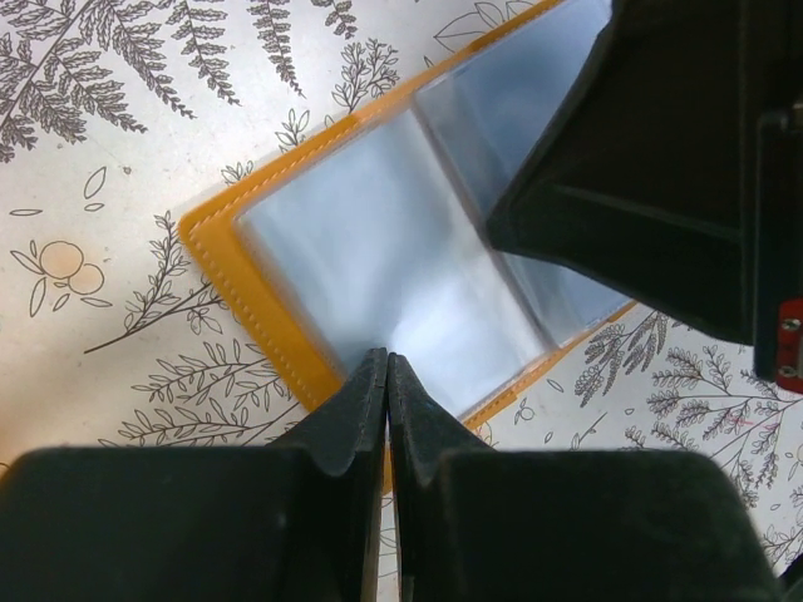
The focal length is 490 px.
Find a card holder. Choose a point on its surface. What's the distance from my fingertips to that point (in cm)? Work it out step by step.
Where the fingertips would meet: pixel (386, 365), depth ≈ 14.9 cm
Card holder: pixel (349, 250), depth ≈ 14.3 cm
Forward = object depth − fingertip depth = 14.3 − 14.9 = -0.6 cm
Right of the fingertips ≈ -1.1 cm
Down from the fingertips ≈ -3.4 cm
Total distance = √(forward² + right² + down²) = √((-0.6)² + (-1.1)² + (-3.4)²) = 3.6 cm
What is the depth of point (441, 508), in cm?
3.5
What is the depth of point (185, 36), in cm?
13.0
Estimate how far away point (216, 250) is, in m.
0.137
